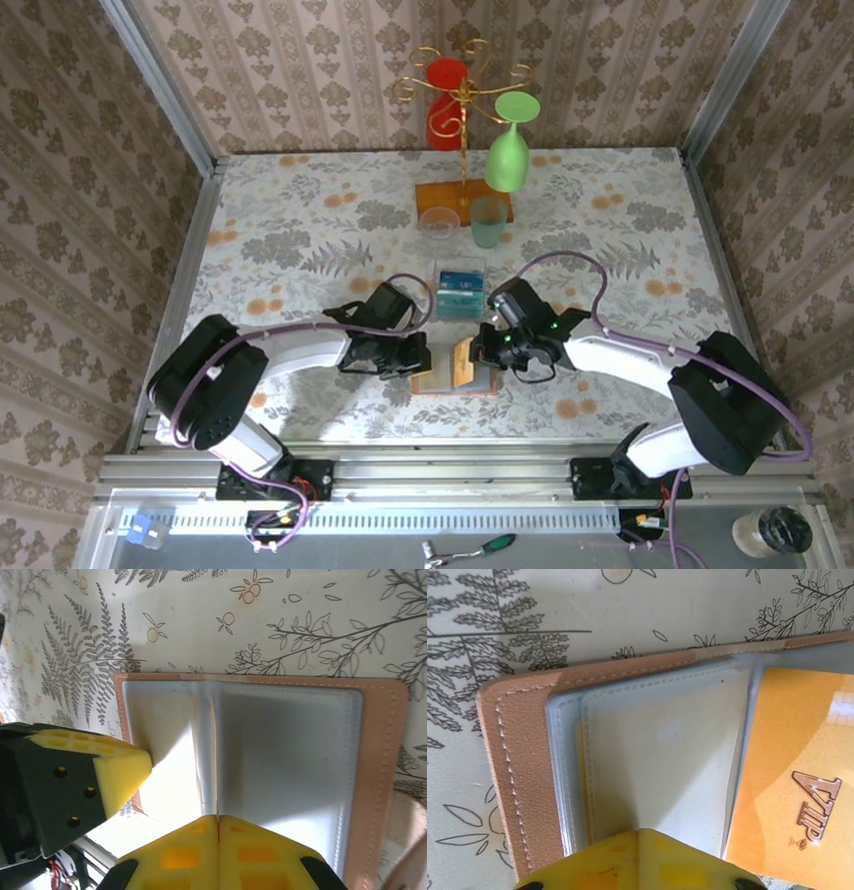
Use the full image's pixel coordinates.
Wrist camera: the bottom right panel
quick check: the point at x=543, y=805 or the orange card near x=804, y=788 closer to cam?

The point at x=543, y=805.

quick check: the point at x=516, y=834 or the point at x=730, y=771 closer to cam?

The point at x=516, y=834.

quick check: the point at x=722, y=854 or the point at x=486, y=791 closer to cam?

The point at x=486, y=791.

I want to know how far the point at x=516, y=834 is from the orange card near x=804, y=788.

9.8 centimetres.

